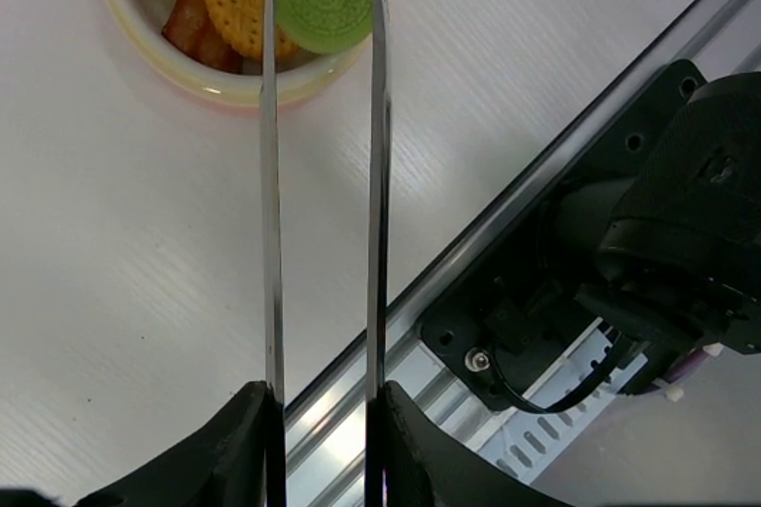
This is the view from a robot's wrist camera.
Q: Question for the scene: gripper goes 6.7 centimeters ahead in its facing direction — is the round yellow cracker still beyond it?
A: Yep.
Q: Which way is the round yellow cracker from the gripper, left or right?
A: Left.
